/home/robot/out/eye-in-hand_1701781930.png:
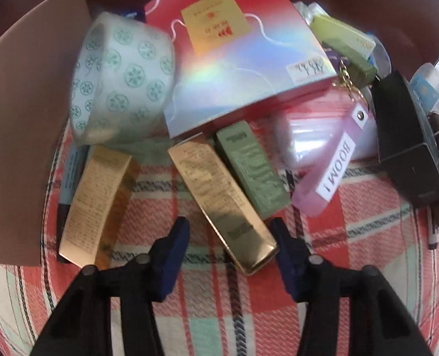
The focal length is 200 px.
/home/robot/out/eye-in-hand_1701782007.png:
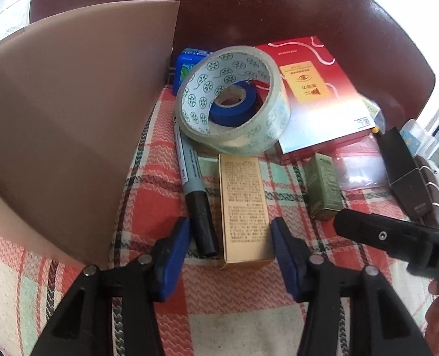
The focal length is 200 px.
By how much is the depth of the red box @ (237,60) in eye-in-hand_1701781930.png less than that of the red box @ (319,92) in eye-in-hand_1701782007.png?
60mm.

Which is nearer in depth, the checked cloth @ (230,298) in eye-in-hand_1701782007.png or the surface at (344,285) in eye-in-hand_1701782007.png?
The surface at (344,285) in eye-in-hand_1701782007.png.

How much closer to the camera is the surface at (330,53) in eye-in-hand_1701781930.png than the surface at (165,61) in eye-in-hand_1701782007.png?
60mm.

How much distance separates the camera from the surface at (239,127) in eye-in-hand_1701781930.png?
About 120mm.

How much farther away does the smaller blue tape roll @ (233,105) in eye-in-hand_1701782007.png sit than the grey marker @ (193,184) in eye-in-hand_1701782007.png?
About 52mm.

